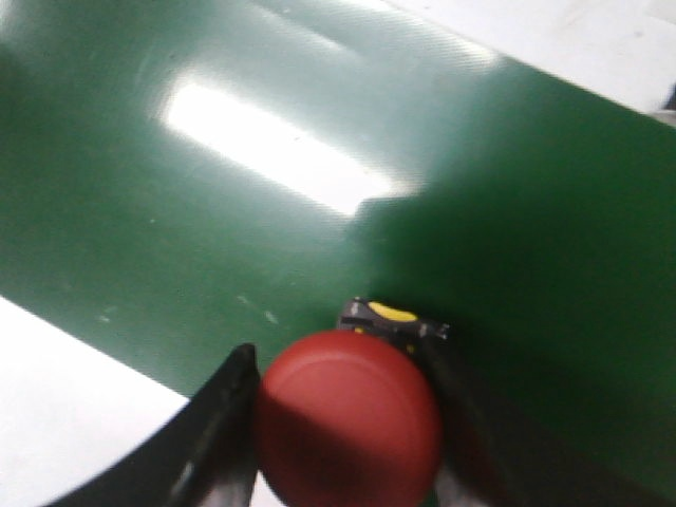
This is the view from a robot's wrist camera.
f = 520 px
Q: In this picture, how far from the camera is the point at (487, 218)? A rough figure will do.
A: About 167 millimetres from the camera.
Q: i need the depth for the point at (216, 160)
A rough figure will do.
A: Around 181 millimetres.
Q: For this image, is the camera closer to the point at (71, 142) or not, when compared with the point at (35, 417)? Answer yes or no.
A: yes
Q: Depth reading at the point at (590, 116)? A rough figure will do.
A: Around 160 millimetres.
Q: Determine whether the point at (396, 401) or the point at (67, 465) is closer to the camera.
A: That's the point at (396, 401).
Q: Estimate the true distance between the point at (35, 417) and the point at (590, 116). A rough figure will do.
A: Estimated: 295 millimetres.
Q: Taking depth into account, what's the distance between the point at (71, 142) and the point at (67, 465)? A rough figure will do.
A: Best guess: 181 millimetres.
